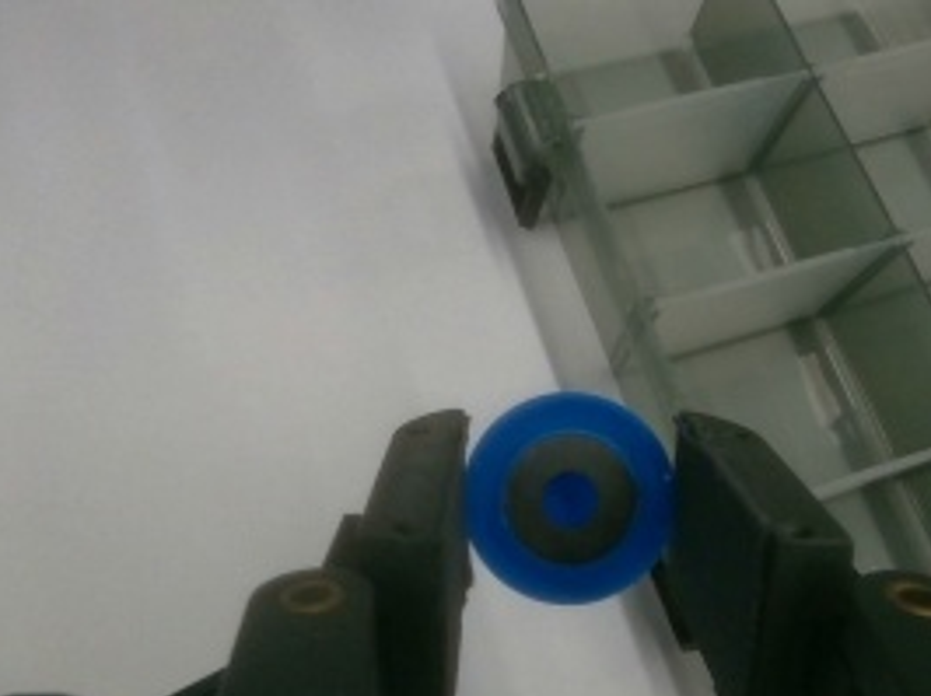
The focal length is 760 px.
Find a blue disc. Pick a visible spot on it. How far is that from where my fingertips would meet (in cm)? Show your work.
Where the fingertips would meet: at (559, 464), depth ≈ 11.2 cm
Blue disc: at (565, 515), depth ≈ 8.6 cm
Forward = object depth - fingertip depth = 8.6 - 11.2 = -2.6 cm
Right of the fingertips ≈ -0.1 cm
Down from the fingertips ≈ 0.4 cm
Total distance = √(forward² + right² + down²) = √((-2.6)² + (-0.1)² + 0.4²) = 2.6 cm
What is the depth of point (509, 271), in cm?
20.8
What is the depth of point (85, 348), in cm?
19.1
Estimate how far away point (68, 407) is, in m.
0.186
